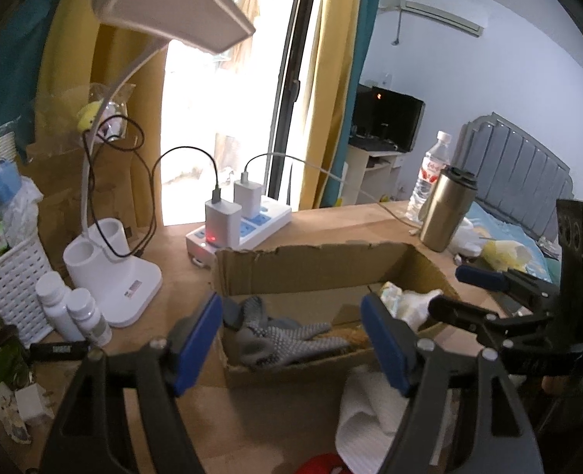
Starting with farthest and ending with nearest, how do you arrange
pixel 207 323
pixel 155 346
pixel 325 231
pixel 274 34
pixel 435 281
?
pixel 274 34, pixel 325 231, pixel 435 281, pixel 207 323, pixel 155 346

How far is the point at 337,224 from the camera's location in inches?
17.89

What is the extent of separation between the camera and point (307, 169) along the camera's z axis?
0.989m

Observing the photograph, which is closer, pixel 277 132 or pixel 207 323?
pixel 207 323

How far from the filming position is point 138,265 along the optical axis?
258mm

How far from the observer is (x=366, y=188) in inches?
58.92

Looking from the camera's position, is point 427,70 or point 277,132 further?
point 427,70

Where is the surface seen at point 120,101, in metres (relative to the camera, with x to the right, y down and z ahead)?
(-0.244, -0.195, 0.231)

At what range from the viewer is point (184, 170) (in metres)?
1.730

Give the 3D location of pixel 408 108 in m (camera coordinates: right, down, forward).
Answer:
(0.907, -0.991, 1.473)

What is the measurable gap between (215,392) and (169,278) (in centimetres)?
15.9

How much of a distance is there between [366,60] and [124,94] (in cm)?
213.8

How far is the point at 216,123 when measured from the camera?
1437 mm

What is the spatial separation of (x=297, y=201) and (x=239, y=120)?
822 mm

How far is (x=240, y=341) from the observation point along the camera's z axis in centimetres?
15.8

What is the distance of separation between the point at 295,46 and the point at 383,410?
4.210 ft

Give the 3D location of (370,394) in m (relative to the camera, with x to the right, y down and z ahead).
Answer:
(0.066, 0.130, 0.156)

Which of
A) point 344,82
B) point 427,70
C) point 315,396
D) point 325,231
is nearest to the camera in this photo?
point 315,396

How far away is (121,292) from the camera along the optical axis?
0.217 meters

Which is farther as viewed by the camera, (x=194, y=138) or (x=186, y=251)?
(x=194, y=138)

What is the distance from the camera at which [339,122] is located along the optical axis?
0.966 metres

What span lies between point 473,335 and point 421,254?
0.158m

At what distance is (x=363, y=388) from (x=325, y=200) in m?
1.132
